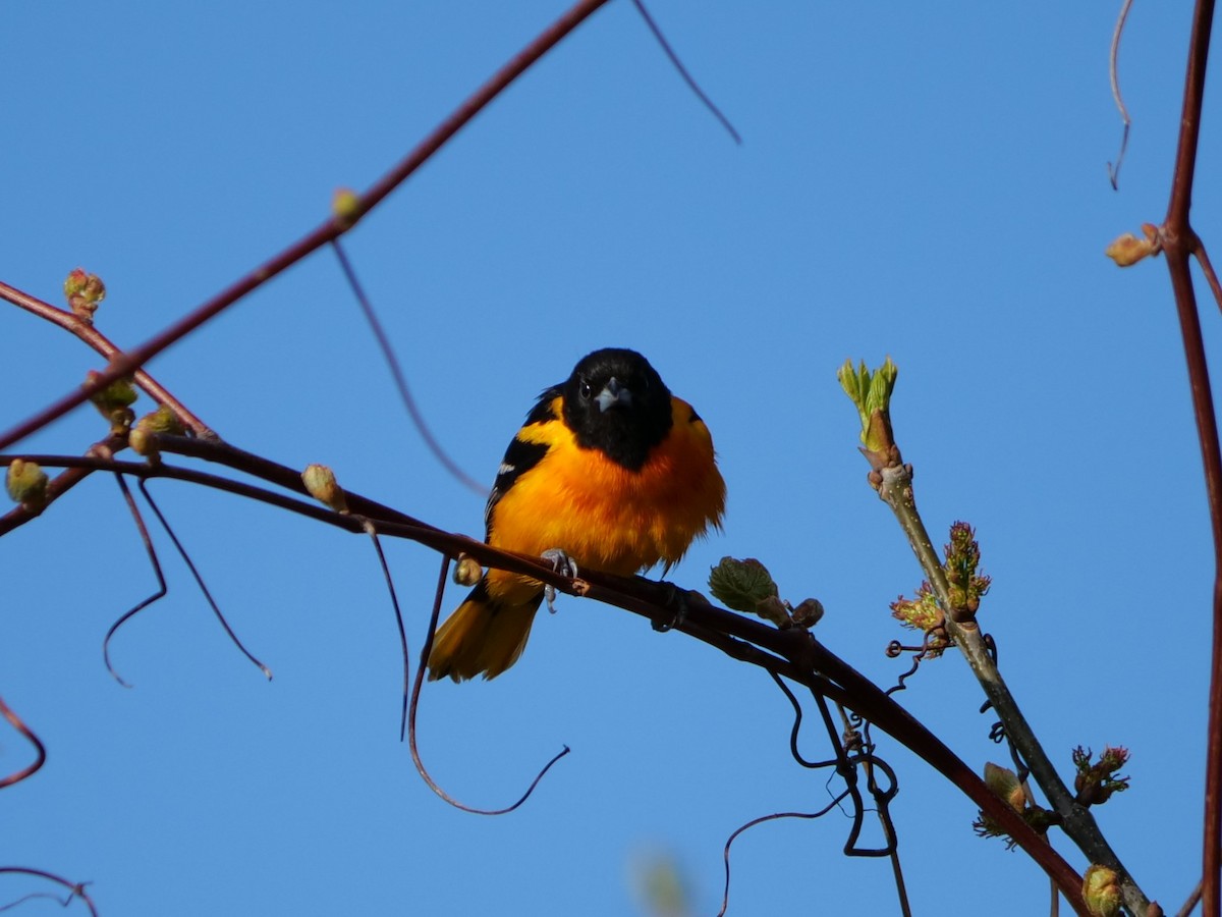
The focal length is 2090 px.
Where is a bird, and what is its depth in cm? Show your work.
Pixel: (585, 499)
Endpoints: (438, 678), (672, 396)
Size in pixels = sqrt((672 - 438)**2 + (678 - 396)**2) = 366 px
True size ~ 11.0 cm
Distance = focal length * true size / size in pixels = 2090 * 11.0 / 366 = 62.8 cm
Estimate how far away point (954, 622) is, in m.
0.415
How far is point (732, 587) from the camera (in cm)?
40.6
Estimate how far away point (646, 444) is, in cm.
62.3
